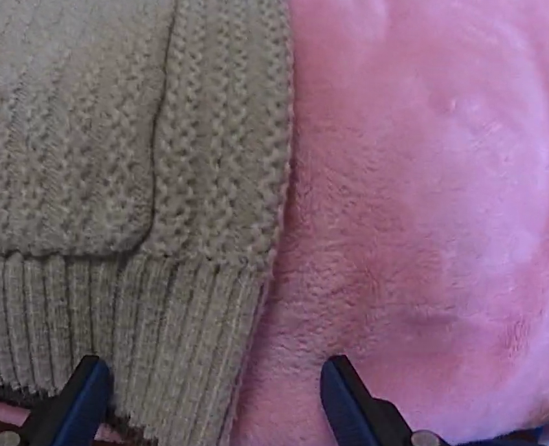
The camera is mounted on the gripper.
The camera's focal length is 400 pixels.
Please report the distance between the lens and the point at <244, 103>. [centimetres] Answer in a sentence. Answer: The camera sees the point at <244, 103> at a depth of 10.4 cm.
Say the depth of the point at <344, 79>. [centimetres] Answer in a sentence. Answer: The range from the camera to the point at <344, 79> is 11.5 cm.
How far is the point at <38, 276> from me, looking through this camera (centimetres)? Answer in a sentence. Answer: Along the camera's viewing axis, the point at <38, 276> is 9.0 cm out.
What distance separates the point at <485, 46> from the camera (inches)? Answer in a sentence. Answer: The depth of the point at <485, 46> is 4.9 in.
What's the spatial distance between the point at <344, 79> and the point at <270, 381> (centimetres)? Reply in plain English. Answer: Straight-line distance, the point at <344, 79> to the point at <270, 381>: 9.0 cm.
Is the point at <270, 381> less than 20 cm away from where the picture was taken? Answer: yes
